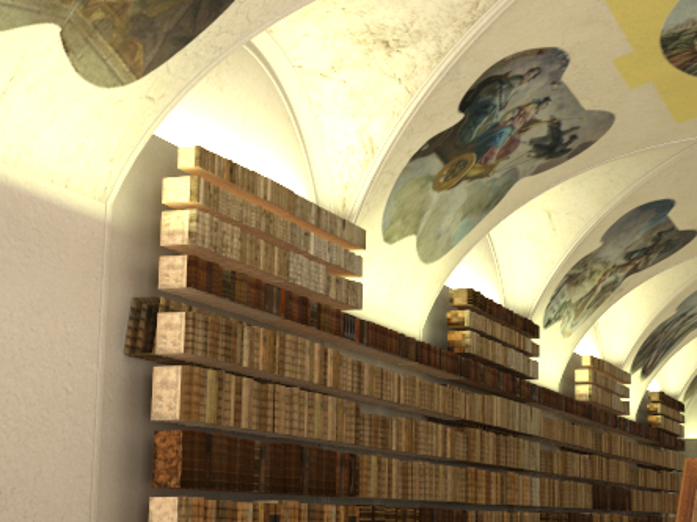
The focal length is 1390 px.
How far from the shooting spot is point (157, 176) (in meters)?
13.0

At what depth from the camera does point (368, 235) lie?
1665 cm

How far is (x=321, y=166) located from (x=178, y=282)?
4.34m

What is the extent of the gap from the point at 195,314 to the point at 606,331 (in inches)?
769

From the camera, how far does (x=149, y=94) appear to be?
1195 cm

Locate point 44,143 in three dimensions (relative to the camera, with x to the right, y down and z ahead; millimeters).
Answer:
(-2313, -903, 11084)

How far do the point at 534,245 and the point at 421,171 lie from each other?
21.3ft

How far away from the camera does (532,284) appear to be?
76.0 ft

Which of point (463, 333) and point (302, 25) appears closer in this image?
point (302, 25)

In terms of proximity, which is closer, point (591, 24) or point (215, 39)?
point (215, 39)

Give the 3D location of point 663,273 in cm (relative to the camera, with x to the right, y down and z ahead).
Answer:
(663, 26, 2887)

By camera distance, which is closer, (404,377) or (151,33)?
(151,33)

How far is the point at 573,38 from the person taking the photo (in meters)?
15.8

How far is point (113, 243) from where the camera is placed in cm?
1222

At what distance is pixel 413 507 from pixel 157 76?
24.3ft

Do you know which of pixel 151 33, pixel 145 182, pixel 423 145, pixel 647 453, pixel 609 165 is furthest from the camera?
pixel 647 453

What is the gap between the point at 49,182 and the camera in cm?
1125

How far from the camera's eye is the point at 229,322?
12679 millimetres

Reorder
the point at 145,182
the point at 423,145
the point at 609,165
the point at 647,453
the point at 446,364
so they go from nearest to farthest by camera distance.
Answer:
the point at 145,182, the point at 423,145, the point at 446,364, the point at 609,165, the point at 647,453

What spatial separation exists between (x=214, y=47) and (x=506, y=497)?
1064 cm

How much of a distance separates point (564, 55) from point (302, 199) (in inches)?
156

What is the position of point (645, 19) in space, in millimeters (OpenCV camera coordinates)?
(3414, -2787, 15787)

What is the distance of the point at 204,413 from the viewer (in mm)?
12166
